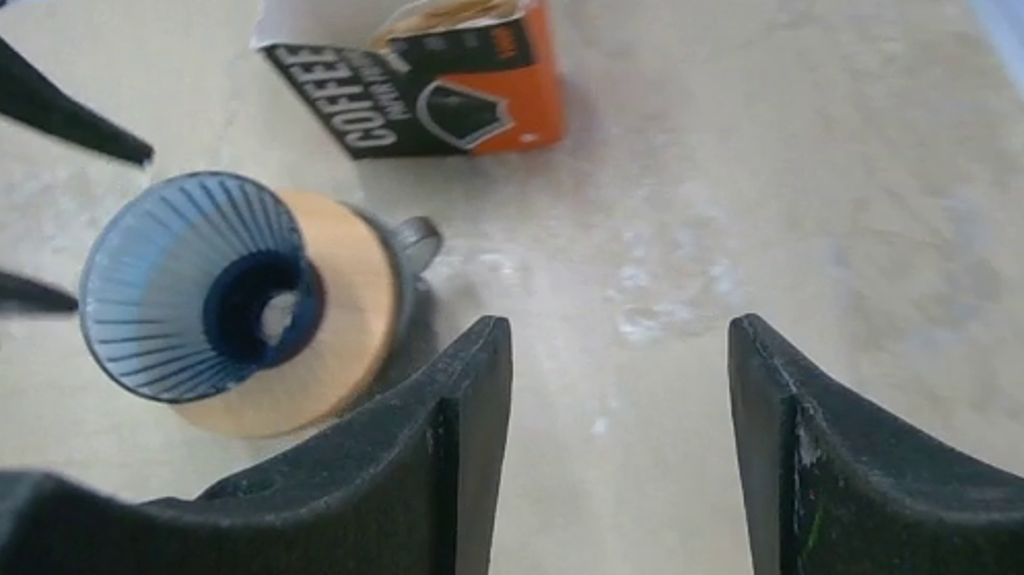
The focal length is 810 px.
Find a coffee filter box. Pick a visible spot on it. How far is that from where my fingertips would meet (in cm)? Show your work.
Where the fingertips would meet: pixel (619, 329), depth ~ 15.0 cm
Coffee filter box: pixel (413, 42), depth ~ 39.2 cm
Forward = object depth - fingertip depth = 39.2 - 15.0 = 24.2 cm
Right of the fingertips ~ -10.2 cm
Down from the fingertips ~ -11.4 cm
Straight-line distance = sqrt(forward**2 + right**2 + down**2) = sqrt(24.2**2 + (-10.2)**2 + (-11.4)**2) = 28.6 cm
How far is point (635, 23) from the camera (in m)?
0.540
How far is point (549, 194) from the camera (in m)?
0.498
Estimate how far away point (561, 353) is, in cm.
46.4
